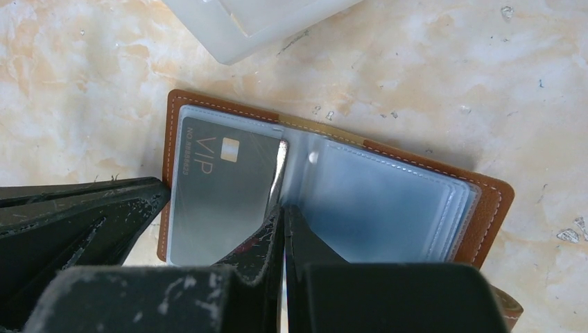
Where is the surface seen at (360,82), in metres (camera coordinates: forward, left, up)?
(0.133, -0.029, 0.038)

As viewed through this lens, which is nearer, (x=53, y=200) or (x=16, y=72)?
(x=53, y=200)

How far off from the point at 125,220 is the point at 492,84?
0.17 metres

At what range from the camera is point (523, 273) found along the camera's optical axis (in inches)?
5.31

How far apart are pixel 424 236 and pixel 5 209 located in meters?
0.16

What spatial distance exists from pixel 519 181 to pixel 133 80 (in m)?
0.19

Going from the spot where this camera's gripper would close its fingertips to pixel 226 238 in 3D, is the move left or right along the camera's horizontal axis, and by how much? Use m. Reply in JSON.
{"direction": "left", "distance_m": 0.033}

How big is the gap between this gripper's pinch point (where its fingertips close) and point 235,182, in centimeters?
2.9

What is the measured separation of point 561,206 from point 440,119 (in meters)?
0.06

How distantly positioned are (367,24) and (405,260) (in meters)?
0.10

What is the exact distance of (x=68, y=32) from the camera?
164 millimetres

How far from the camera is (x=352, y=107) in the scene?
136 millimetres

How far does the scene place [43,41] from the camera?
0.17 meters

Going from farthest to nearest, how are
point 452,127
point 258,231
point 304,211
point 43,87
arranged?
1. point 43,87
2. point 304,211
3. point 452,127
4. point 258,231

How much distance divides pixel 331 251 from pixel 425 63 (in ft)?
0.29

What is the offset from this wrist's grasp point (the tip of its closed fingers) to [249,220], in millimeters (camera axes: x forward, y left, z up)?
(8, 20, -7)

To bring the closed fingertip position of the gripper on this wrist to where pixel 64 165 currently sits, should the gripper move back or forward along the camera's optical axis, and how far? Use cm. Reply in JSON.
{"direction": "forward", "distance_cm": 3.9}

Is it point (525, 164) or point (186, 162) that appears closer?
point (525, 164)

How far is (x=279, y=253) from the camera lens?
0.320ft

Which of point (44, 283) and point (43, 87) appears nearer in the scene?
point (44, 283)

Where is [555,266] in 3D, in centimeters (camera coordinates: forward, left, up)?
(13.1, -11.5, -4.3)

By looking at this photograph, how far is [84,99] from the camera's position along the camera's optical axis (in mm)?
172

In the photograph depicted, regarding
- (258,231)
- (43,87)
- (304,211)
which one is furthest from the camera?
(43,87)

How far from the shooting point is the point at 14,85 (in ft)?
0.60

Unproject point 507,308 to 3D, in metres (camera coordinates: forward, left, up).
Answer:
(0.136, -0.098, -0.064)

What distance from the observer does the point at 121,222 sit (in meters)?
0.14

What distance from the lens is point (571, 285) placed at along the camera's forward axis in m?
0.13
